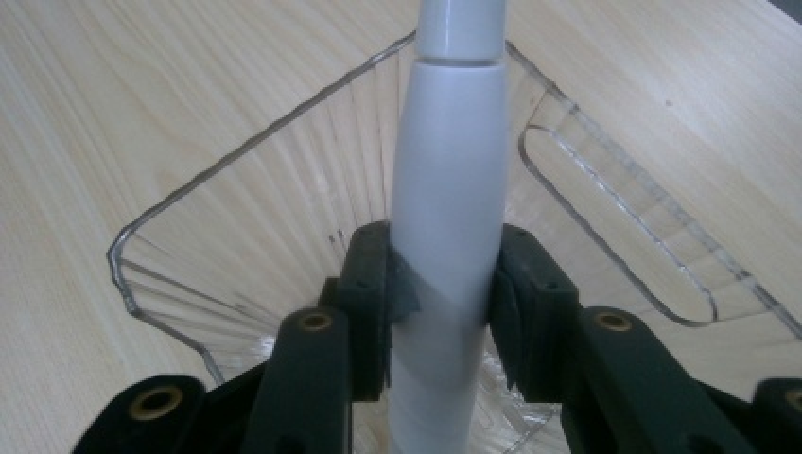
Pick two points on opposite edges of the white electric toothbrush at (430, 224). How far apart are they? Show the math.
Actual size ≈ 2.3 cm
Opposite edges: (392, 222), (500, 230)
Apparent size = √((500 − 392)² + (230 − 222)²) = 108 px
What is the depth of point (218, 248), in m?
0.188
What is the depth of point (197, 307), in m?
0.179
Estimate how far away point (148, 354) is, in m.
0.172
